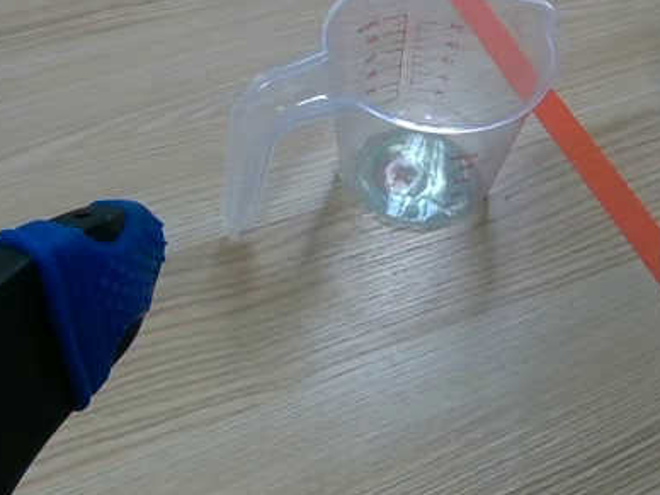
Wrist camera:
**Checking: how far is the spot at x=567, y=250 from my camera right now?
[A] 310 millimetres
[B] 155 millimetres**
[A] 310 millimetres

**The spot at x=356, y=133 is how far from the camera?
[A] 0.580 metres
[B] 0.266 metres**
[B] 0.266 metres

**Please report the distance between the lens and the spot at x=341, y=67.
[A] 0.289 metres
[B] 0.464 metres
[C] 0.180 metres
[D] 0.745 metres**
[A] 0.289 metres

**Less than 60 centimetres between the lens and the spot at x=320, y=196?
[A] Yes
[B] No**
[A] Yes

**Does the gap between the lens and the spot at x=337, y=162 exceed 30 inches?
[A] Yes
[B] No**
[B] No

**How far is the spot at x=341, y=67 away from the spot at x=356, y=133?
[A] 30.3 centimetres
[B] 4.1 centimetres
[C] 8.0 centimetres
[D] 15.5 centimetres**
[B] 4.1 centimetres

